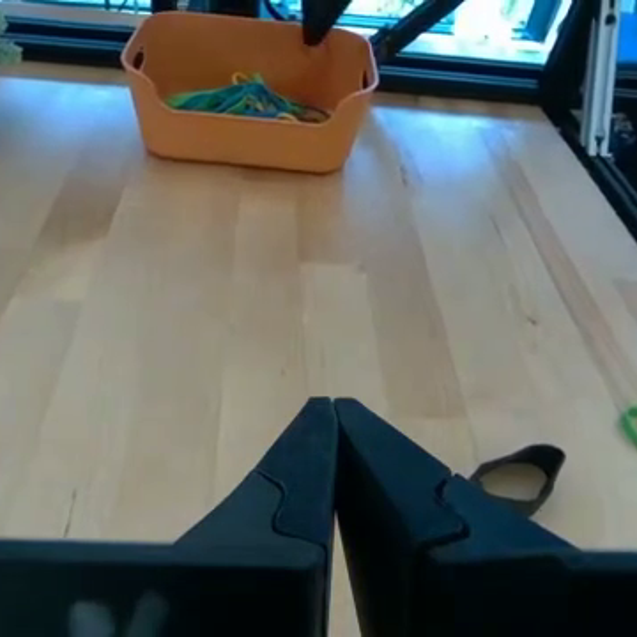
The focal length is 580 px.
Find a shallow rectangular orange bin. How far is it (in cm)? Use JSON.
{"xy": [188, 50], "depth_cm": 54.4}
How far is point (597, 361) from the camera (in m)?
0.365
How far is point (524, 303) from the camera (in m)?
0.399
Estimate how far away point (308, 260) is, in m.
0.411
